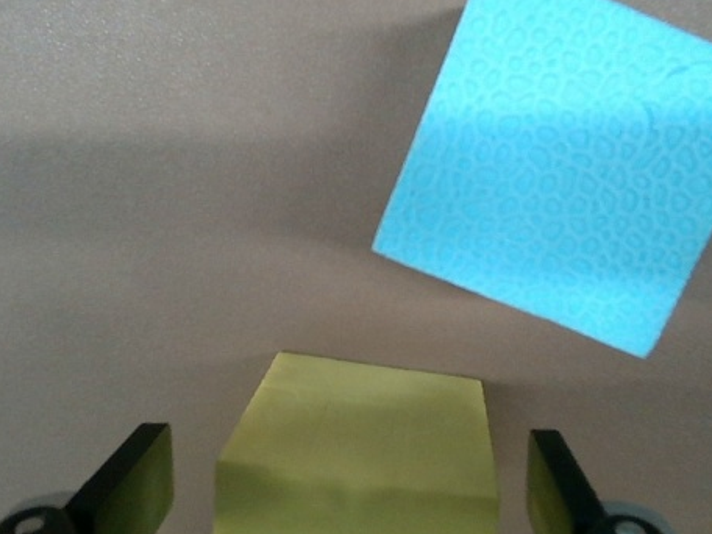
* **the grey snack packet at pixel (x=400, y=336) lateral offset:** Not in view
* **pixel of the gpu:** Not in view
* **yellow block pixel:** (x=355, y=489)
